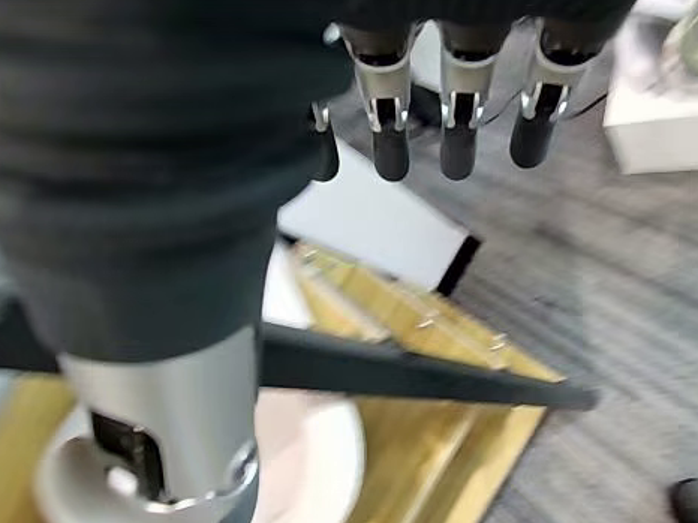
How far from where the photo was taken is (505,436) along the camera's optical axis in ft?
1.82

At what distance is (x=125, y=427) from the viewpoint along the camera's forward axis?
0.09m

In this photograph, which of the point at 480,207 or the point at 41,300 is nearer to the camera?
the point at 41,300

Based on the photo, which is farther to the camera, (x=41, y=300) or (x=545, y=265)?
(x=545, y=265)

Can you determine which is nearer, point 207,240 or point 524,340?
point 207,240

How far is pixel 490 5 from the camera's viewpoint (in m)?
0.06

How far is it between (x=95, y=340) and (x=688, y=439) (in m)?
0.66

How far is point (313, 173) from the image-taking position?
66 millimetres

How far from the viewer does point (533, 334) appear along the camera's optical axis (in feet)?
2.22

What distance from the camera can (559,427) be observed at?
61.3 cm

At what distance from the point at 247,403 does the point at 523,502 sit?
0.65 m

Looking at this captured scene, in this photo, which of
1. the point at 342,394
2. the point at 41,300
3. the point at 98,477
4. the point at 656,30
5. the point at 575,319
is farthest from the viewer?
the point at 575,319

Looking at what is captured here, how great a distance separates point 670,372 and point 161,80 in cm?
68.0

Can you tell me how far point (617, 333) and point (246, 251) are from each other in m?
0.67

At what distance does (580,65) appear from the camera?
4.39 inches

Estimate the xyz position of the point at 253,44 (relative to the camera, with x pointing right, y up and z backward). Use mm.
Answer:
(-9, 21, -46)

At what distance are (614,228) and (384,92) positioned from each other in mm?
640

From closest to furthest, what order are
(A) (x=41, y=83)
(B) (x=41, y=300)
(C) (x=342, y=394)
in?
(A) (x=41, y=83), (B) (x=41, y=300), (C) (x=342, y=394)

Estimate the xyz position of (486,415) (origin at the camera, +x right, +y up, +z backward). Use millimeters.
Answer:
(170, -190, -570)

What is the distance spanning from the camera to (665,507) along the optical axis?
1.722ft

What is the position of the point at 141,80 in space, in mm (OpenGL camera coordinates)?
(-19, 16, -44)

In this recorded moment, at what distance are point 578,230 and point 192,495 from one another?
2.293 ft

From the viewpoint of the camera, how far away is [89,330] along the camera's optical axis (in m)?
0.07
